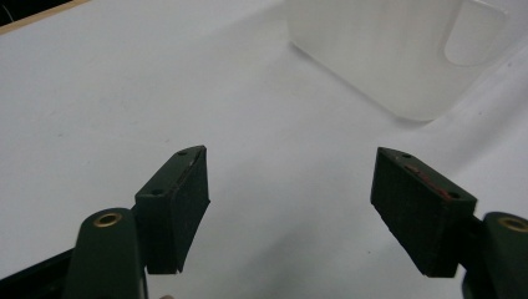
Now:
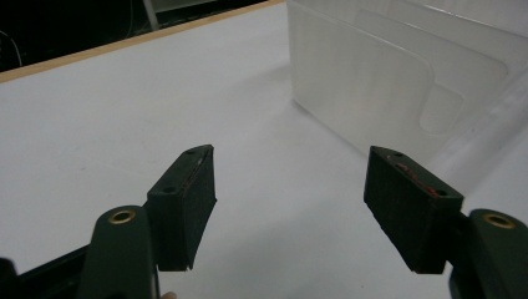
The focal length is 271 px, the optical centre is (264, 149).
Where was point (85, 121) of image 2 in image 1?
[60, 83]
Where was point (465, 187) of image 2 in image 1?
[496, 134]
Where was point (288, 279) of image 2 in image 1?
[284, 247]
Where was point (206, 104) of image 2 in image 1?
[191, 54]
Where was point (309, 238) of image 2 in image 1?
[308, 201]
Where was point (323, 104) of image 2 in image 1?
[324, 43]
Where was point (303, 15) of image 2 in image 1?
out of view
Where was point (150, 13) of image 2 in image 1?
out of view
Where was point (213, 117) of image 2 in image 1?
[200, 69]
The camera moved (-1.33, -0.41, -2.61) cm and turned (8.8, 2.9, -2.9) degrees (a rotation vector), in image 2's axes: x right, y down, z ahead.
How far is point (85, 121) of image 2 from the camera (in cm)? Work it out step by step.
Same point in image 1: (60, 83)
Lens distortion: small
Without the rotation = (60, 83) rotated by (-8.8, -2.9, 2.9) degrees = (47, 113)
Parallax in x = 47 - 85 = -38 px
Pixels from centre = 47 - 264 = -217 px
Depth = (focal length * move right - pixels from centre * move ahead) / parallax = (271 * (-1.33) - (-217) * (-2.61)) / (-38) = (-360.43 - 566.37) / (-38) = -926.8 / (-38) = 24.4 cm
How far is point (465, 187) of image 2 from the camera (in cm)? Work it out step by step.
Same point in image 1: (496, 134)
Lens distortion: small
Without the rotation = (496, 134) rotated by (-8.8, -2.9, 2.9) degrees = (474, 187)
Parallax in x = 474 - 465 = 9 px, too small to triangulate
Estimated depth ~ 19.1 cm
